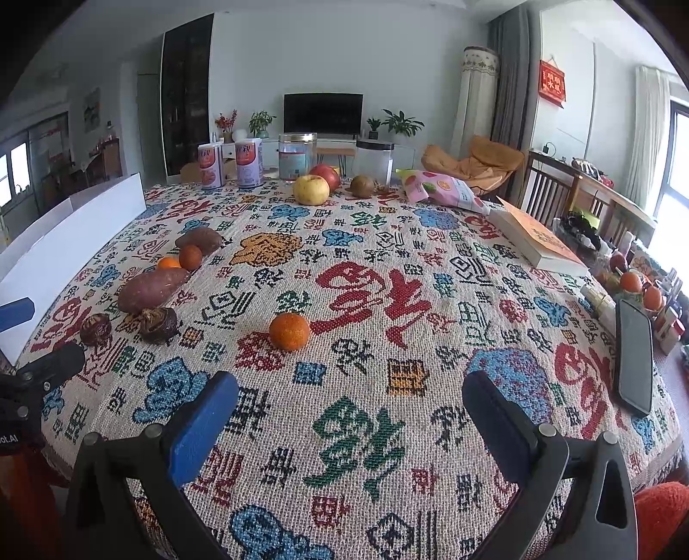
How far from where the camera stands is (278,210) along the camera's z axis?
0.45 metres

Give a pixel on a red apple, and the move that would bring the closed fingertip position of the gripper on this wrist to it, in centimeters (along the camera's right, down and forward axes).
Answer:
(326, 173), offset (-4.5, -28.1, 36.0)

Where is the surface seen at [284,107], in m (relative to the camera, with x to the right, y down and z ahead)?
(-0.720, -2.126, 2.373)

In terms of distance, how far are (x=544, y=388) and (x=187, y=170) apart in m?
3.43

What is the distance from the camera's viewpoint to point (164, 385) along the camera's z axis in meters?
0.17

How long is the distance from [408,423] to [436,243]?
11.31 inches

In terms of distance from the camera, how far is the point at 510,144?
1862mm

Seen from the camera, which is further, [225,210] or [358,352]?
[225,210]

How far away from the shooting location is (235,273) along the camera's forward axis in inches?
11.34

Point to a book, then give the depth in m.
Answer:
(538, 241), 0.344 m

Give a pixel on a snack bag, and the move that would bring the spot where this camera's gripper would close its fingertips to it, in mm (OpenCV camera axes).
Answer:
[444,192], offset (199, -253, 368)

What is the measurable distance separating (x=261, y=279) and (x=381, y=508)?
0.25 meters

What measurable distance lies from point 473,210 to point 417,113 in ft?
8.61

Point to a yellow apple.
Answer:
[311, 190]

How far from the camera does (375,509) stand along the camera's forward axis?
11.6cm

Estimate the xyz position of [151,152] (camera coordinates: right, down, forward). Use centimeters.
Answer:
(-316.0, -231.4, 290.9)

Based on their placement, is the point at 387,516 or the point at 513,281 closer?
the point at 387,516

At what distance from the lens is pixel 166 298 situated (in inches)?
9.25

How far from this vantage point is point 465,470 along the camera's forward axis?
13.3 centimetres

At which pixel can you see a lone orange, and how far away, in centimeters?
(290, 331), 19.9 centimeters

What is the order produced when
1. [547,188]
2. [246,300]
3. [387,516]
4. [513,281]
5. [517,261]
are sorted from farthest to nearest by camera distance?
[547,188]
[517,261]
[513,281]
[246,300]
[387,516]

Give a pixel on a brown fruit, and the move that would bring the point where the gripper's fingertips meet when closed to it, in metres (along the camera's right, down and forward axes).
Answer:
(362, 186), offset (0.027, -0.257, 0.372)

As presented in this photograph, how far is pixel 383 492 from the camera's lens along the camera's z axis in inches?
4.93
